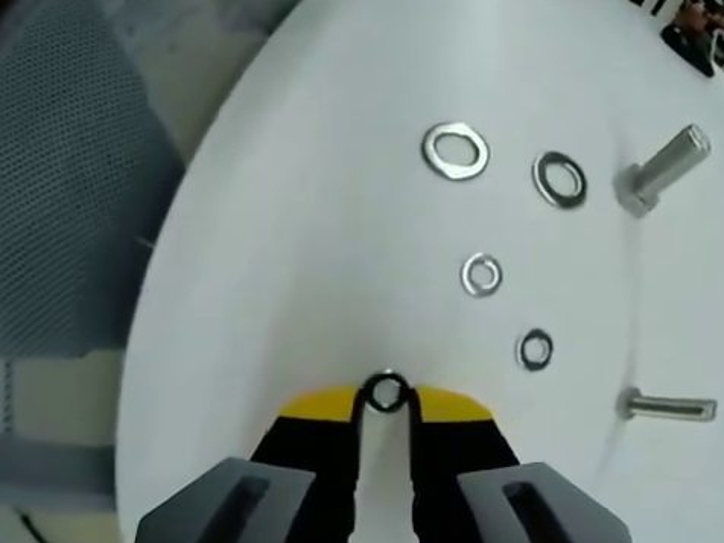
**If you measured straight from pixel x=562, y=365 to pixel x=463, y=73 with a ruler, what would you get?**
17.4 cm

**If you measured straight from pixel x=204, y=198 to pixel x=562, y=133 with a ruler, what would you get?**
20.7 cm

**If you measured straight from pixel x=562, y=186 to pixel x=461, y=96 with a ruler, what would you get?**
7.7 cm

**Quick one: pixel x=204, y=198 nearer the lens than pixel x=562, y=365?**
No

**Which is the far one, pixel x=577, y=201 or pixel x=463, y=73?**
Pixel x=463, y=73

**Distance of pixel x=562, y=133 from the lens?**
15.3 cm

